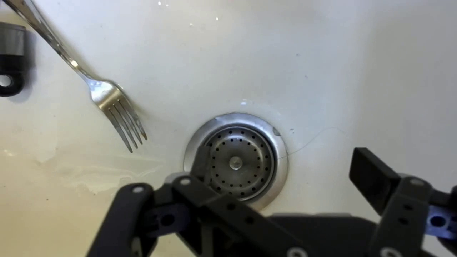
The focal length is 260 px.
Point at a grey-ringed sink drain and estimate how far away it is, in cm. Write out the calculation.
Pixel: (246, 161)
Edges: (193, 134), (286, 176)
Size in the image = √((286 - 193)² + (176 - 134)²) = 102 px
True size ≈ 10.9 cm
Depth = focal length · true size / size in the image = 260 · 10.9 / 102 = 27.8 cm
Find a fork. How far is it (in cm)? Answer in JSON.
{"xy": [110, 99], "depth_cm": 24.4}
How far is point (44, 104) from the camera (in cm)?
25.2
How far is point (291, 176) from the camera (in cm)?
28.3
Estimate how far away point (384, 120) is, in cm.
27.6
